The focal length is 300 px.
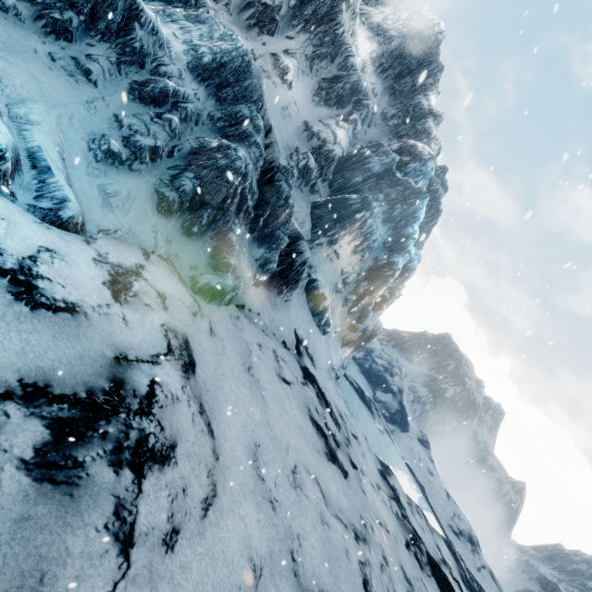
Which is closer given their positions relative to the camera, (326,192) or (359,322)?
(326,192)

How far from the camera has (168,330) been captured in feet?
18.7

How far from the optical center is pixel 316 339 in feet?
62.2

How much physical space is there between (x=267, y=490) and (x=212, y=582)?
233 centimetres

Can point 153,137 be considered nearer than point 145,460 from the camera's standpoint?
No

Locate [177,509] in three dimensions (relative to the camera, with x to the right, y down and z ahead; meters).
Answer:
(-1.50, 2.70, 3.74)

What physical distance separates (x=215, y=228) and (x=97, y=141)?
3446 millimetres

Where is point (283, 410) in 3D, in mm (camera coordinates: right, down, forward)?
(-388, 3546, 9188)

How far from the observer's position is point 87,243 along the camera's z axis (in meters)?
5.23

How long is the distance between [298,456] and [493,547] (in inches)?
3220

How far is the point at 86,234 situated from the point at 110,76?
13.9 ft

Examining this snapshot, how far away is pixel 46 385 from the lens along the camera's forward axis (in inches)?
131

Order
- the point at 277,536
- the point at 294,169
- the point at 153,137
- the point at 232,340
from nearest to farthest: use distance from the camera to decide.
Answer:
the point at 277,536
the point at 153,137
the point at 232,340
the point at 294,169

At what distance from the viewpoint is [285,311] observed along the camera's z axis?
585 inches

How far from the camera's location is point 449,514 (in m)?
38.2

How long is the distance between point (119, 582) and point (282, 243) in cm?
1078

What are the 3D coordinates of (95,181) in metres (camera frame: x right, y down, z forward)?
(-4.05, -2.31, 5.99)

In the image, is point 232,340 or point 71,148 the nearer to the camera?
point 71,148

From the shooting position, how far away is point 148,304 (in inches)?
218

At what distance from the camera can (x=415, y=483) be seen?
35.7 metres

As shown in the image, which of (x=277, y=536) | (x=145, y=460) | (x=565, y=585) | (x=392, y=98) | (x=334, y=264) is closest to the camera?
(x=145, y=460)

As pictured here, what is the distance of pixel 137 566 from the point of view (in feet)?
9.83

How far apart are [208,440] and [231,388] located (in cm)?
207
